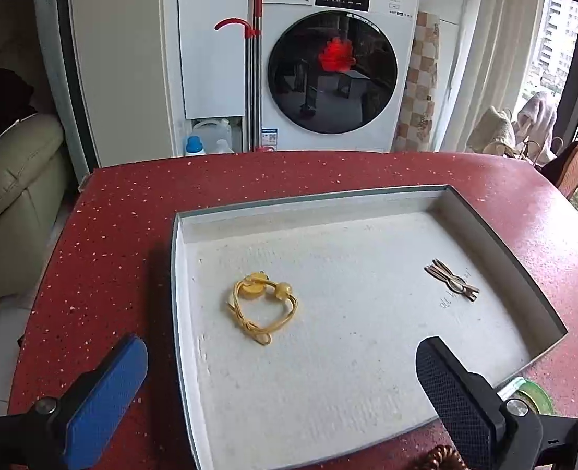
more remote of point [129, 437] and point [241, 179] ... Point [241, 179].
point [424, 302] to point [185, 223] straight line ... 21.3 centimetres.
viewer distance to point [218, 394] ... 18.4 centimetres.
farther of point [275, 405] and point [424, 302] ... Point [424, 302].
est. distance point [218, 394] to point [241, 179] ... 25.2 centimetres.
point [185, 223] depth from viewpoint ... 26.9 centimetres.
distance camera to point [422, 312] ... 23.8 centimetres.
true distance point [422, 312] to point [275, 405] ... 13.7 centimetres.
